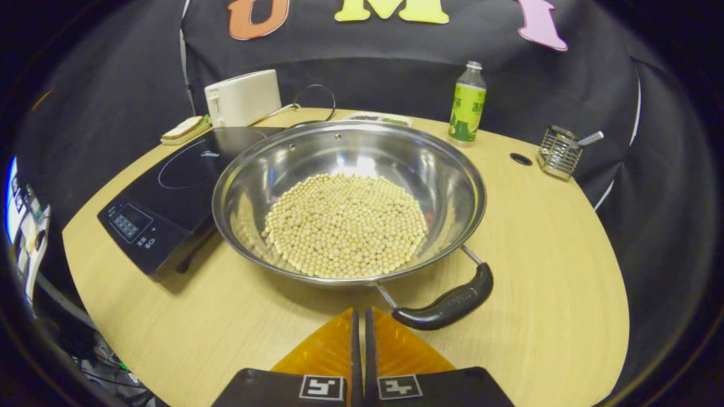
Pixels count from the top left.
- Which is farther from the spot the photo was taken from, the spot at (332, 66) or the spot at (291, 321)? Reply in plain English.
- The spot at (332, 66), it's more distant.
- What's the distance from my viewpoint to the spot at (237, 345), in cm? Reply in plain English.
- Looks like 14.6 cm.
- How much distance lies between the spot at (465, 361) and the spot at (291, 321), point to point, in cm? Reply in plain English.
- That's roughly 15.2 cm.
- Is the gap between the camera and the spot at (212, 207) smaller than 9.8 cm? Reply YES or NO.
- NO.
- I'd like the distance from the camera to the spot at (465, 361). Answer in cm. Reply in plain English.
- Somewhere near 13.7 cm.
